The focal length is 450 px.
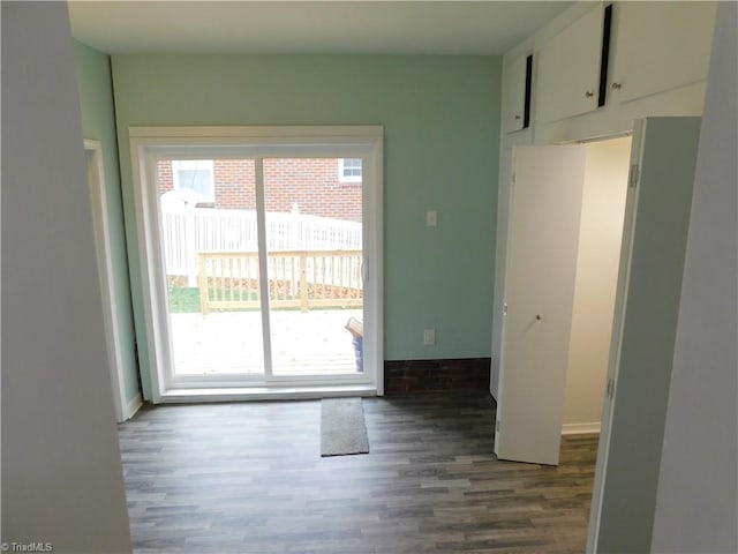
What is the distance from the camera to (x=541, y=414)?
9.07 ft

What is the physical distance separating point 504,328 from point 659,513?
2.01 metres

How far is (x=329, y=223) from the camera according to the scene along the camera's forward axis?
11.7ft

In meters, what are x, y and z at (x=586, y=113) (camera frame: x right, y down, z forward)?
(1.07, -0.81, 2.23)

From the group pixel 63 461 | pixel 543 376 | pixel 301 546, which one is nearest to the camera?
pixel 63 461

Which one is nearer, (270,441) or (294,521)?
(294,521)

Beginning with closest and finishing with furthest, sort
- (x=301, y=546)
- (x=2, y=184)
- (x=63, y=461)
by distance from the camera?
(x=2, y=184) → (x=63, y=461) → (x=301, y=546)

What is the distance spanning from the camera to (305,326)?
3785 mm

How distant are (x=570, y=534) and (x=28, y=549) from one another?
93.3 inches

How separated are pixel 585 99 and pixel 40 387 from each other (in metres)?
2.40

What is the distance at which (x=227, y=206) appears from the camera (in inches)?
137

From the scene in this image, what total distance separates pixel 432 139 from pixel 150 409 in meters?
3.01

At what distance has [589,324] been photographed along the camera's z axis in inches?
120

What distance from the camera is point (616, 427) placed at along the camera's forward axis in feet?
5.55

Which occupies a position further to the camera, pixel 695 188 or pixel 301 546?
pixel 301 546

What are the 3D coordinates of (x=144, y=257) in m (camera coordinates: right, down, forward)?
(-1.69, -0.14, 3.41)

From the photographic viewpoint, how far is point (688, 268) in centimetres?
67

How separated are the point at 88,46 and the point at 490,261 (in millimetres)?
3142

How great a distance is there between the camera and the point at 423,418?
132 inches

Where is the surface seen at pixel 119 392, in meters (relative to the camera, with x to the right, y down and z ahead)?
(-1.81, 0.84, 3.27)

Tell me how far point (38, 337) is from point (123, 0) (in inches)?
86.5

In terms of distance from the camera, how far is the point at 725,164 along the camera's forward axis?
0.59m

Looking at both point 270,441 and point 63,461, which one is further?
point 270,441
